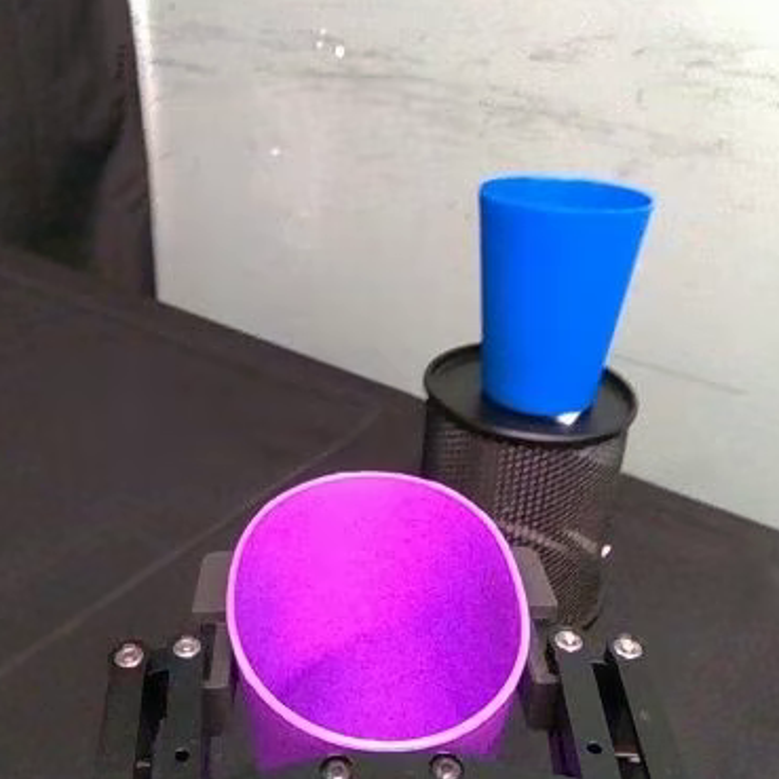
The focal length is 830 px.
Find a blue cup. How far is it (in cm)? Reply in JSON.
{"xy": [560, 239], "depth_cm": 28.5}
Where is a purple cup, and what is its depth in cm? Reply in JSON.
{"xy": [378, 619], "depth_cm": 17.3}
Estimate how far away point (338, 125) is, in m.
0.866
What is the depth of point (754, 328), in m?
0.648
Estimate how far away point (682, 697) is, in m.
0.313
